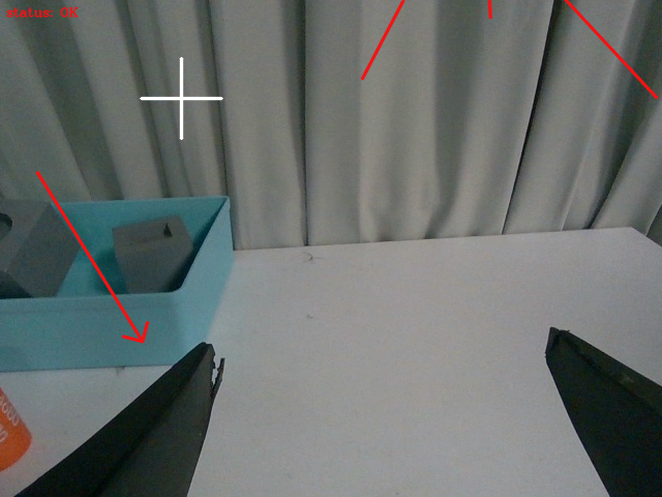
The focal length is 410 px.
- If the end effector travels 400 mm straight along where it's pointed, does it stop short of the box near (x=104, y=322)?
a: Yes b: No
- b
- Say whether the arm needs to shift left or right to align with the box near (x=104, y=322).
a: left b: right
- a
